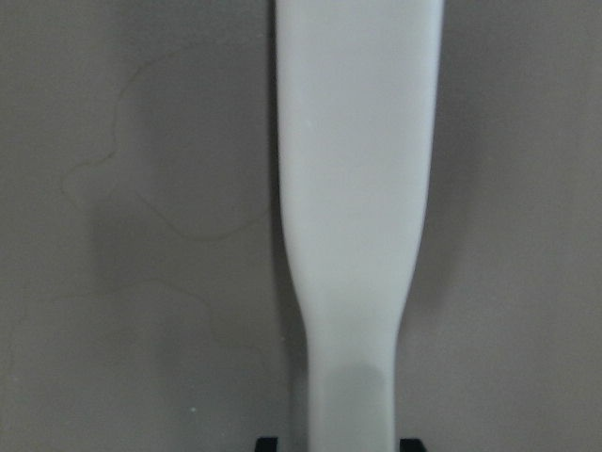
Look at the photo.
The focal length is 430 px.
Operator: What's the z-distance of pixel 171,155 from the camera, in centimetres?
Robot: 15.7 cm
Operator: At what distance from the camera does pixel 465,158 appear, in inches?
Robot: 6.5 in
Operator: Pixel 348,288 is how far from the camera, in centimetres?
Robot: 11.6 cm
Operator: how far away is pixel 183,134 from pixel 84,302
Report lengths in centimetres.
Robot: 7.6 cm
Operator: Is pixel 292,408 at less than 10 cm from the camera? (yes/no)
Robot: no
